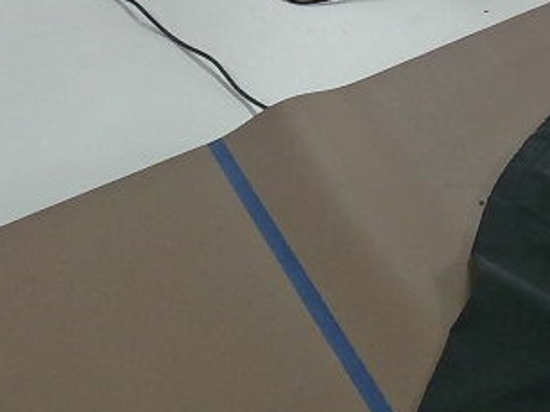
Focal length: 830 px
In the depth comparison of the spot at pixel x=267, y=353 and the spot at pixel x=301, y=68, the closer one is the spot at pixel x=267, y=353.
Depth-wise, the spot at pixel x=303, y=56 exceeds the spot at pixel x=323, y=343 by 25.4 centimetres.
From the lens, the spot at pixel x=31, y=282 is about 46.3 centimetres away.
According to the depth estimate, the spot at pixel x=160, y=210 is 48.8 centimetres from the camera.
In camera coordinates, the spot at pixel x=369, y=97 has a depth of 53.5 centimetres.
